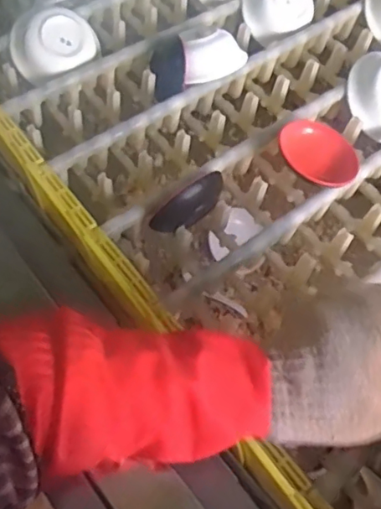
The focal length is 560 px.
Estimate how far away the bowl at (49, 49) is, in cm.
71.7
